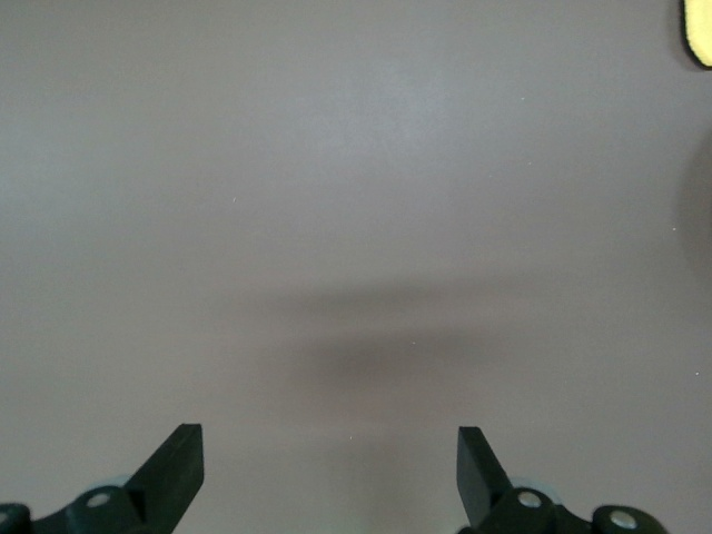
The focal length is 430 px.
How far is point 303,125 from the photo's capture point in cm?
52.2

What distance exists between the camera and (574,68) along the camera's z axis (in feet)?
1.61

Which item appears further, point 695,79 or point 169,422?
point 169,422

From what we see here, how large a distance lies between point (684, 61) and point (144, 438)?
0.84 m

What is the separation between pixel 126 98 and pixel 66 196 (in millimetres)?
153

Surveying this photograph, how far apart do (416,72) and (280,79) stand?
0.16 meters

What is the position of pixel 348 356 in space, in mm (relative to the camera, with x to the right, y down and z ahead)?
(-14, 113, 574)

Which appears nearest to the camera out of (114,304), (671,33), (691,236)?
(671,33)

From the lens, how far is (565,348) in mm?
552

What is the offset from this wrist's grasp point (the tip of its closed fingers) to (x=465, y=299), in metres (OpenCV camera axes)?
(0.146, -0.027, 0.385)

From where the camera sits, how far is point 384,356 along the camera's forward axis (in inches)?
22.47

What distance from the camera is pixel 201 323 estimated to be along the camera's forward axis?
0.58 meters

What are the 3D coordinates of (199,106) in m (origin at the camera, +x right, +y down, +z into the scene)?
(-0.196, -0.204, 0.527)

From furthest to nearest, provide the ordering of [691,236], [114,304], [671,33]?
[114,304]
[691,236]
[671,33]

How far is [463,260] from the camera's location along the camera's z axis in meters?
0.54

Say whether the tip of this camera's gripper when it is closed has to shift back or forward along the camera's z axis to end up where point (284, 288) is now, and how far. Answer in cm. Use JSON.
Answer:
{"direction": "forward", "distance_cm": 39.8}

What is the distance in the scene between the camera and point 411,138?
0.52 meters

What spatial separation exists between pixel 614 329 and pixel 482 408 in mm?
196

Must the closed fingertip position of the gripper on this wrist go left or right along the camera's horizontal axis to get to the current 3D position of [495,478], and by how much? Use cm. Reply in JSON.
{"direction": "right", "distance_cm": 4.7}

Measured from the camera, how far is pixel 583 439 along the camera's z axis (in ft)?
1.88

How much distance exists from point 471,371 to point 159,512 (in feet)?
1.62

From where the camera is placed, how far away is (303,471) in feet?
2.01

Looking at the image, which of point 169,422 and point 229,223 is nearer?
point 229,223

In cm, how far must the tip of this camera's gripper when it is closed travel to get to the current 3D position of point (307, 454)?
48.8

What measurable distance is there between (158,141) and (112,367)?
320 mm

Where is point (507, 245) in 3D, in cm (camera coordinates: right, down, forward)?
(18.4, -3.3, 53.2)
